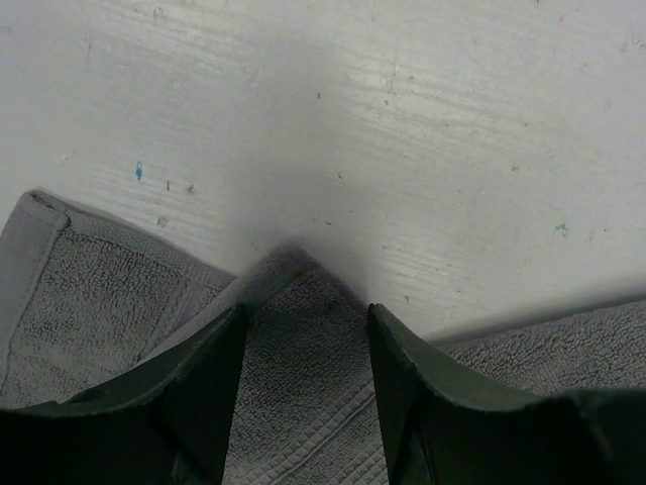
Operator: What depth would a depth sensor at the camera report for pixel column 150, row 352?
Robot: 0.158 m.
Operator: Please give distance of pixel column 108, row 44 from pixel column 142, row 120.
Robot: 0.024 m.
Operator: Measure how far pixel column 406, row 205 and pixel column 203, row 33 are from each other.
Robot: 0.088 m.
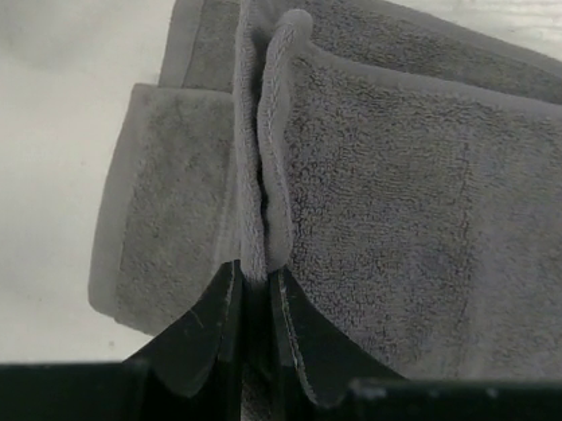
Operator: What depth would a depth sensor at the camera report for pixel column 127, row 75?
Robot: 0.289 m.
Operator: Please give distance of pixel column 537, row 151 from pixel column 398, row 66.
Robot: 0.064 m.
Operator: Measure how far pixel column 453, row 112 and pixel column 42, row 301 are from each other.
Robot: 0.299 m.
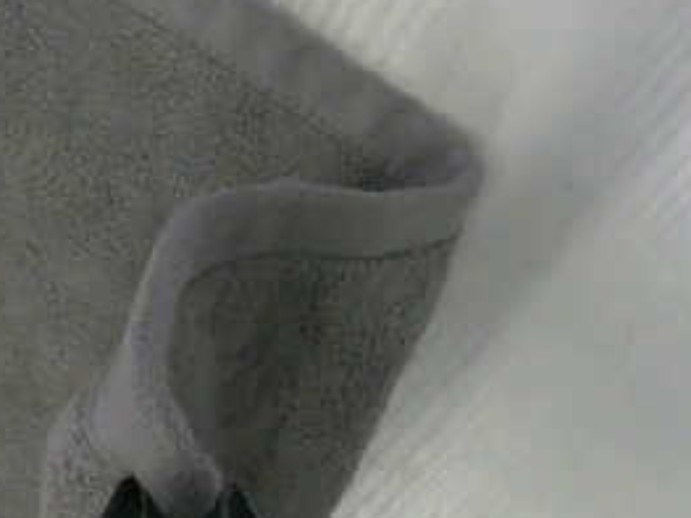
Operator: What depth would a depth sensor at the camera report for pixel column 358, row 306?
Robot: 0.238 m.
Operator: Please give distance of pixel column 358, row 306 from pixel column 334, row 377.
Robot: 0.019 m.
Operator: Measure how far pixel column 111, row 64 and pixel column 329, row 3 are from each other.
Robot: 0.053 m.
